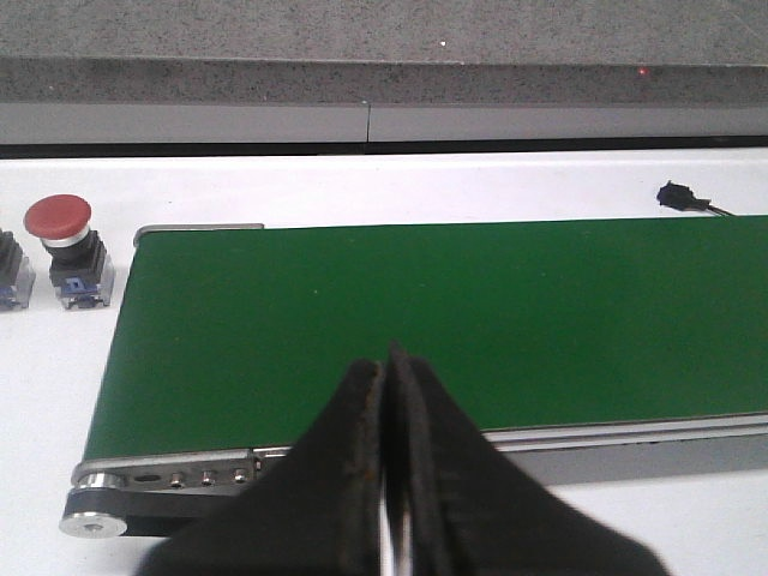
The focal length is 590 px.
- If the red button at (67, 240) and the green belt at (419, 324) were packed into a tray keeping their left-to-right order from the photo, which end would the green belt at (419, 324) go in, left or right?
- Right.
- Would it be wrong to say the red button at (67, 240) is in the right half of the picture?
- Yes.
